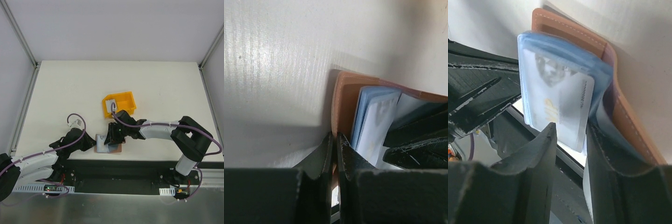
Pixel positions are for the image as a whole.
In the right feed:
Question: how much further forward from the fingertips to the pale credit card at (558, 97)
Options: 0.050 m | 0.026 m | 0.097 m | 0.013 m
Answer: 0.013 m

Question: How far to the side of the end effector does the pale credit card at (558, 97) lie? Measure in meters.
Answer: 0.010 m to the left

